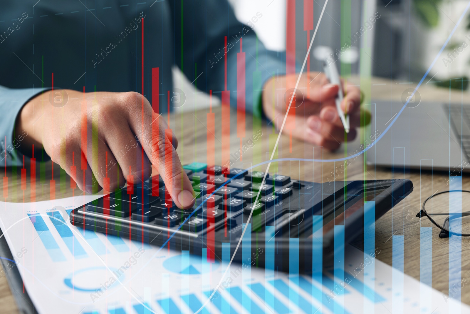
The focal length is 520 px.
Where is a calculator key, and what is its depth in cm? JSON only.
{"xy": [115, 209], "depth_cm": 25.6}
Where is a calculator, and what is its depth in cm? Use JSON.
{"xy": [229, 209], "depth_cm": 25.4}
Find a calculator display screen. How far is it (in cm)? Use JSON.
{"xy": [349, 209], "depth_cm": 24.6}
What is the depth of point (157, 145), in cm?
29.3
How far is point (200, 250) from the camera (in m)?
0.232
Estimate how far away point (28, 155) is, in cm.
36.8
